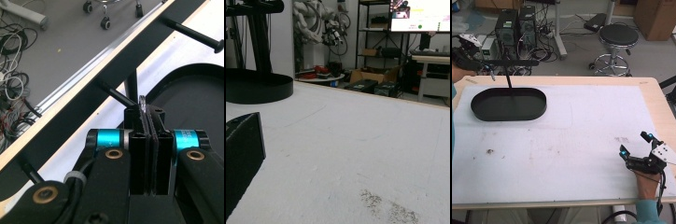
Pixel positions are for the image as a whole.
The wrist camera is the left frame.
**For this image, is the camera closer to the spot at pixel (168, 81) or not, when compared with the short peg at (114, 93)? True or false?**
False

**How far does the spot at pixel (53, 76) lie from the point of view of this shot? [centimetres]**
About 125.3 centimetres

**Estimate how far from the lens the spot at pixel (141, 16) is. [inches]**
About 51.9 inches

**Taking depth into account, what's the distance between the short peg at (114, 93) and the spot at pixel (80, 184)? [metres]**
About 0.072 metres

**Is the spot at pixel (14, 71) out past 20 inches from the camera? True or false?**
True

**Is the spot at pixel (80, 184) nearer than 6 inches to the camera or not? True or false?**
True

